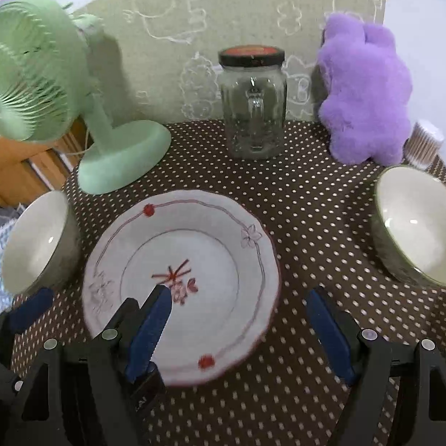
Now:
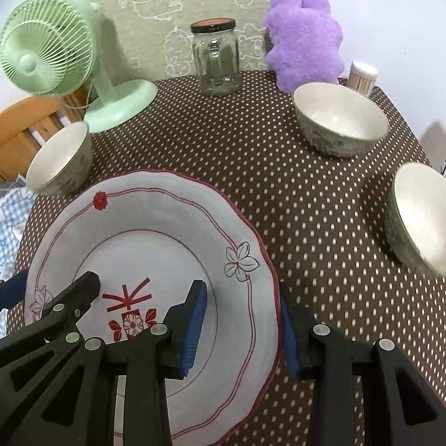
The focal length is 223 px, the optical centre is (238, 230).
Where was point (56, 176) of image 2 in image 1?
[30, 288]
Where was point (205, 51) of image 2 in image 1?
[240, 95]
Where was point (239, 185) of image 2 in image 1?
[287, 330]
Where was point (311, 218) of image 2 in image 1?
hidden
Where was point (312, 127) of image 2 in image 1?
[402, 261]
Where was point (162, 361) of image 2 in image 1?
on the gripper
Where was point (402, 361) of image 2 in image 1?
on the gripper
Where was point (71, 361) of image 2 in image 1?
on the gripper
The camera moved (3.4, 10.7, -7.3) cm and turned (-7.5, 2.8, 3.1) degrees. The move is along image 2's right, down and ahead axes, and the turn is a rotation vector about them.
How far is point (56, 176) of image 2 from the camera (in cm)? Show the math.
In image 1: (30, 288)
Lens distortion: too large to triangulate
Estimated depth ≈ 19.3 cm
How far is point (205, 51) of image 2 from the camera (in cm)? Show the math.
In image 1: (240, 95)
Lens distortion: too large to triangulate
Estimated depth ≈ 24.7 cm
